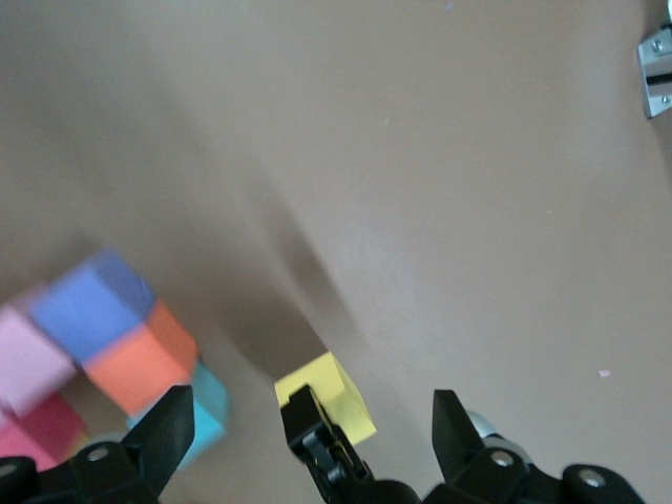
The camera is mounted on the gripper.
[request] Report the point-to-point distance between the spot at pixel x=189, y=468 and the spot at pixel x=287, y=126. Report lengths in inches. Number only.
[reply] 14.7
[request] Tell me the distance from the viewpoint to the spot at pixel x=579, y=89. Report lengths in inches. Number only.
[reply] 16.9
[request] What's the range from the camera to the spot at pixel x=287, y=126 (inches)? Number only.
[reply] 14.6
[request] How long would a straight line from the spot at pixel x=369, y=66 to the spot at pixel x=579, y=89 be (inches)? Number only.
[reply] 9.2
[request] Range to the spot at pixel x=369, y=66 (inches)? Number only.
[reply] 14.7
